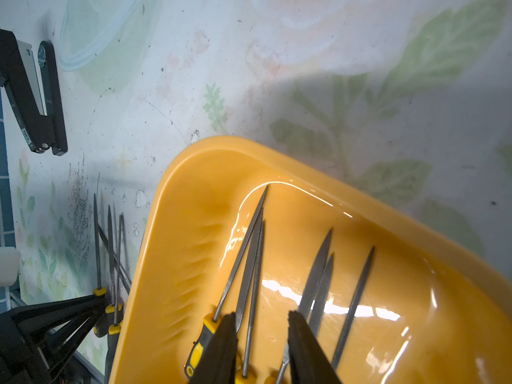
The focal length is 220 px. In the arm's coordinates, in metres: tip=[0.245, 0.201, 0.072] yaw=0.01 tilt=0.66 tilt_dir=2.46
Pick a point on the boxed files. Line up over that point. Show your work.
Boxed files: pixel (315, 276)
Where the gripper would land: (301, 274)
Offset right in the image ≈ 0.010 m
Offset up in the image ≈ 0.000 m
Image right, in the arm's axes = (cos(yaw), sin(yaw)) = (cos(0.01), sin(0.01)) = (1.000, 0.010)
Image up, in the arm's axes = (-sin(yaw), cos(yaw)) = (-0.010, 1.000)
Move = offset right * image right + offset up * image up = 0.010 * (1.000, 0.010) + 0.000 * (-0.010, 1.000) = (0.010, 0.000) m
Goal = tip + move = (0.245, 0.201) + (0.010, 0.000) = (0.255, 0.201) m
Length of the move = sqrt(0.010^2 + 0.000^2) = 0.010 m
Lined up already (within 0.02 m)? 0.010 < 0.02, so yes
